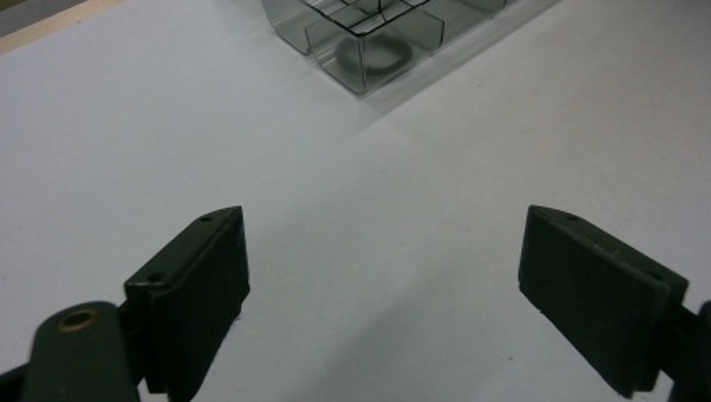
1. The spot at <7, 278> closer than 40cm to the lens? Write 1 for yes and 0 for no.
1
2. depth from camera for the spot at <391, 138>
The depth is 20.9cm.
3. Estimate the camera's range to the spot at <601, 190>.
Looks like 17.5cm.
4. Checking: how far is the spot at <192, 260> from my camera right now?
The spot at <192, 260> sits about 7.3cm away.
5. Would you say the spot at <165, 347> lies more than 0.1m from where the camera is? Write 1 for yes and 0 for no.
0
